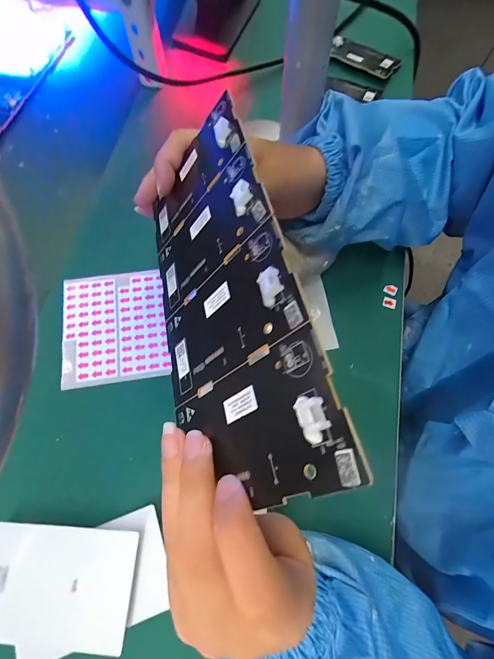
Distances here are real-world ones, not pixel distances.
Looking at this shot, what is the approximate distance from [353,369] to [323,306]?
67mm

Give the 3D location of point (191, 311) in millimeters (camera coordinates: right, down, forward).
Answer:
(-32, -10, 186)

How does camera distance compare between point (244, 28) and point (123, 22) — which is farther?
point (244, 28)

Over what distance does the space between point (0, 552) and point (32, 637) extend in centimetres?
5.9

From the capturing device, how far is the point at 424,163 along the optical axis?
28.8cm

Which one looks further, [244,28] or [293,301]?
[244,28]

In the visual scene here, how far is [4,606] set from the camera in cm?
21.6

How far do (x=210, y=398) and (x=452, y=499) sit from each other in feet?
0.68

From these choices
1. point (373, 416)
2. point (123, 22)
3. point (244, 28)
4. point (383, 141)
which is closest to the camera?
point (383, 141)

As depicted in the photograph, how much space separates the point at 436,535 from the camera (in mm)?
244

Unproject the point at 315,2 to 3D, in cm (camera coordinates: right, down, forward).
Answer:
(4.1, -19.4, 19.0)

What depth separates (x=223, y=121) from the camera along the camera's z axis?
0.612 feet

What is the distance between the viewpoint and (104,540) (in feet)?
0.75

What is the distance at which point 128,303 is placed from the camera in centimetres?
31.5

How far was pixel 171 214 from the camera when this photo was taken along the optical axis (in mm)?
227

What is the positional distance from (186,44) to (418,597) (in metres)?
0.62

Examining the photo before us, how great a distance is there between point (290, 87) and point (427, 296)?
100.2cm

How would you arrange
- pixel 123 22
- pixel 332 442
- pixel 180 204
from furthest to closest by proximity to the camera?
pixel 123 22, pixel 180 204, pixel 332 442

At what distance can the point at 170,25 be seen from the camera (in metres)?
0.40

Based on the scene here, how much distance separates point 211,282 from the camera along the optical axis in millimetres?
173

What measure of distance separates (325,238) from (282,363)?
6.41 inches

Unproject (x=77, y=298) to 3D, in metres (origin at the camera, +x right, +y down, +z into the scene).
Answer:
(-0.166, -0.030, 0.314)

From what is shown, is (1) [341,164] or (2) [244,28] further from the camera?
(2) [244,28]
